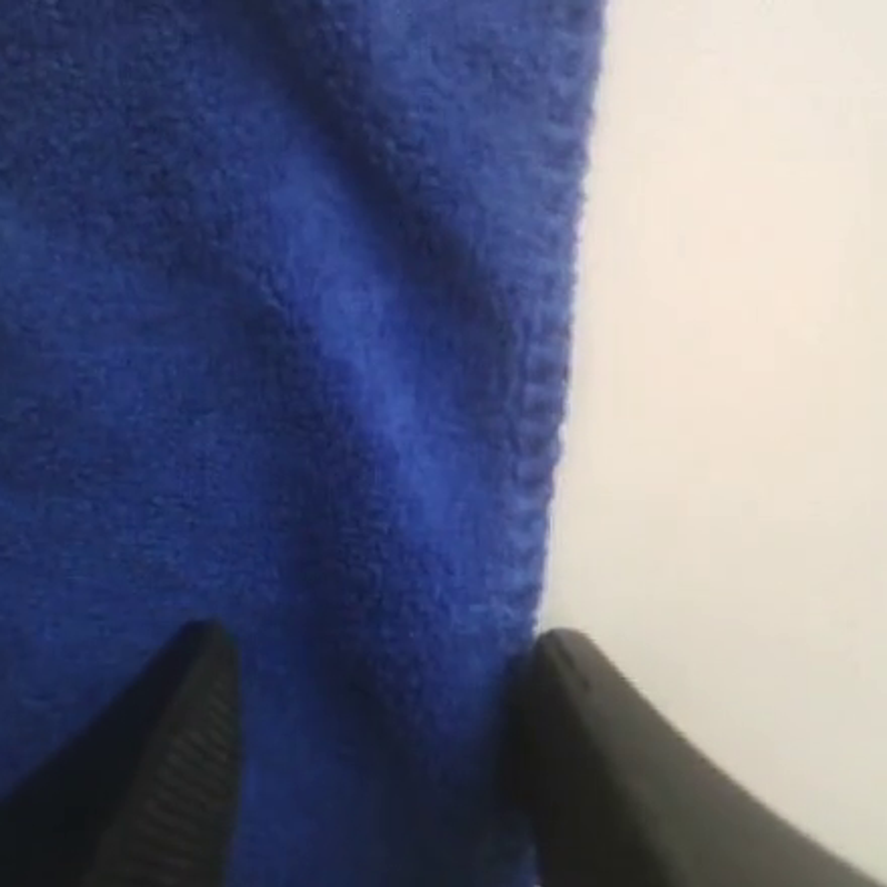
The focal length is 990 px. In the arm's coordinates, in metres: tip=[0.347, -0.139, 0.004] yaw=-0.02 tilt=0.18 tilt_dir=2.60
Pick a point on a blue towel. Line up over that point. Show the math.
Blue towel: pixel (156, 311)
Where the gripper would land: (380, 706)
Gap right in the picture ≈ -0.029 m
Gap up in the picture ≈ 0.045 m
Picture right, in the arm's axes = (cos(yaw), sin(yaw)) = (cos(-0.02), sin(-0.02)) = (1.000, -0.020)
Picture up, in the arm's axes = (-sin(yaw), cos(yaw)) = (0.020, 1.000)
Move = gap right × picture right + gap up × picture up = -0.029 × (1.000, -0.020) + 0.045 × (0.020, 1.000) = (-0.028, 0.046) m
New position = tip + move = (0.347, -0.139) + (-0.028, 0.046) = (0.319, -0.093) m
Length of the move = √((-0.028)² + 0.046²) = 0.054 m
Lined up before the move (within 0.02 m)? 0.054 ≥ 0.02, so no
